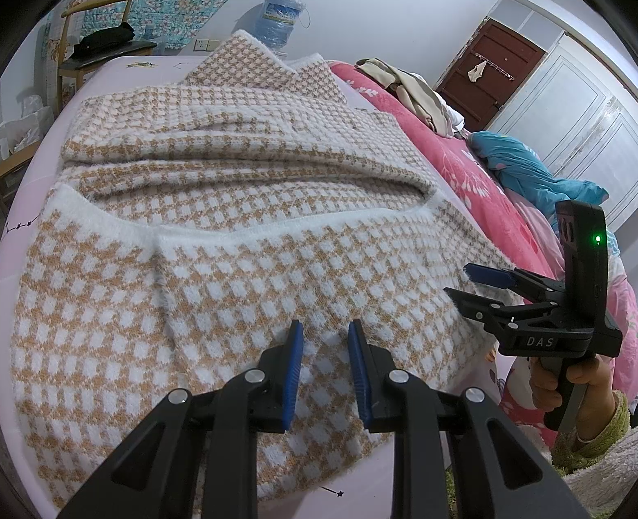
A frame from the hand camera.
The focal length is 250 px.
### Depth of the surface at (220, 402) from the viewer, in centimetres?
6.0 cm

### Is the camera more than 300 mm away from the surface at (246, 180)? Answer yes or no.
no

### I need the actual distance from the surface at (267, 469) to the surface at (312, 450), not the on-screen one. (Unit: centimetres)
2.2 cm

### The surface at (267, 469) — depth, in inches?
2.9 in

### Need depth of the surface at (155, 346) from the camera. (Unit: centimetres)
9.7 cm

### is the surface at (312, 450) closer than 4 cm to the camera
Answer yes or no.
no

